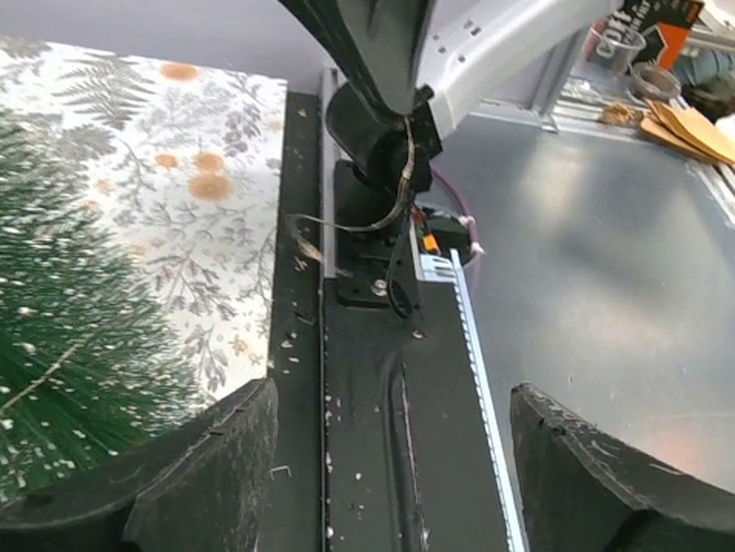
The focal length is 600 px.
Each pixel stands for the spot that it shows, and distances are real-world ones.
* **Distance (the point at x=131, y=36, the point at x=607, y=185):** 601 millimeters
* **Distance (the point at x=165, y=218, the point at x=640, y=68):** 777 millimeters
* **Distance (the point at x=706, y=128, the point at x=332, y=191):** 595 millimeters
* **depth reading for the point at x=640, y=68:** 943 millimeters
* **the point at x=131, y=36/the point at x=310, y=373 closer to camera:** The point at x=310, y=373
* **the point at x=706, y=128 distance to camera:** 856 millimeters
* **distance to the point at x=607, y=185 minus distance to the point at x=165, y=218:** 183 millimeters
